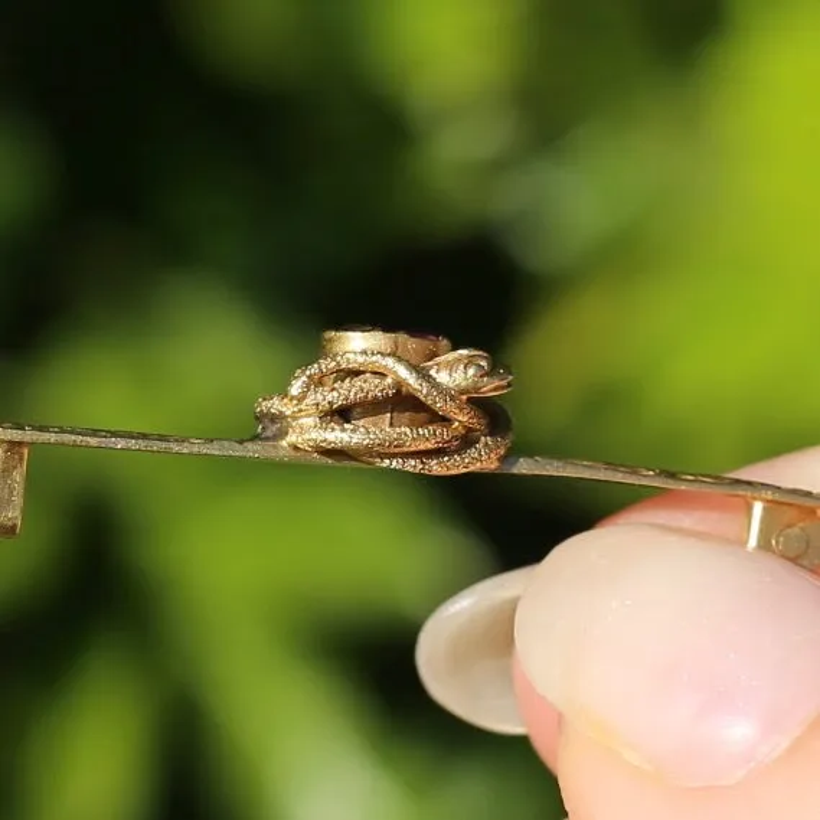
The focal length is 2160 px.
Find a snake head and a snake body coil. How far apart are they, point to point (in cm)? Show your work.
Snake head: at (471, 373), depth ≈ 10.0 cm
Snake body coil: at (388, 382), depth ≈ 9.9 cm
Gap in the image plane ≈ 0.4 cm
Depth gap = 10.0 − 9.9 = 0.1 cm
Total distance = √(gap in the image plane² + depth gap²) = √(0.4² + 0.1²) = 0.4 cm
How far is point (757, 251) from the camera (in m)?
0.125
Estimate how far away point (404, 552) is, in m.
0.118
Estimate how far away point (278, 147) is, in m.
0.128
